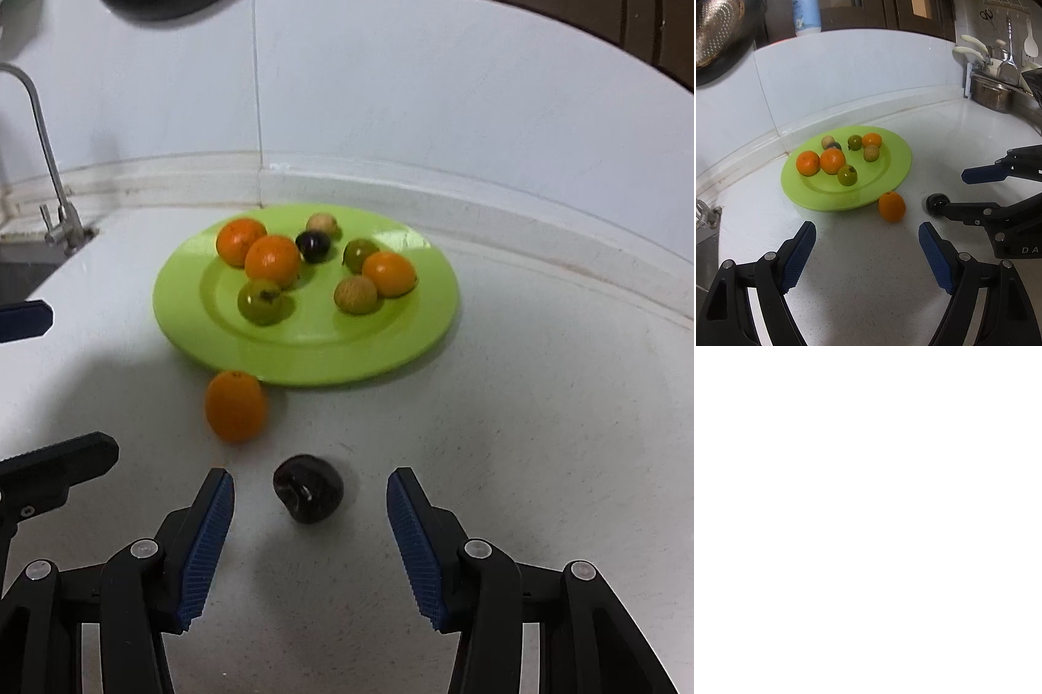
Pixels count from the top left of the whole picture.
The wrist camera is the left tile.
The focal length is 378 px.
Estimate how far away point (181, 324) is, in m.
0.22
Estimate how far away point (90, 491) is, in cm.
16.7
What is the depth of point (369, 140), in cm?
30.0
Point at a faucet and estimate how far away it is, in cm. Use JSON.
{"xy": [44, 137], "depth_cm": 26.4}
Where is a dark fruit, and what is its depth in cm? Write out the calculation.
Position in the image: (309, 488)
Edge pixels: (290, 458), (329, 515)
Size in the image = √((329 - 290)² + (515 - 458)²) = 69 px
True size ≈ 2.9 cm
Distance from the camera = focal length · true size / size in the image = 378 · 2.9 / 69 = 15.9 cm
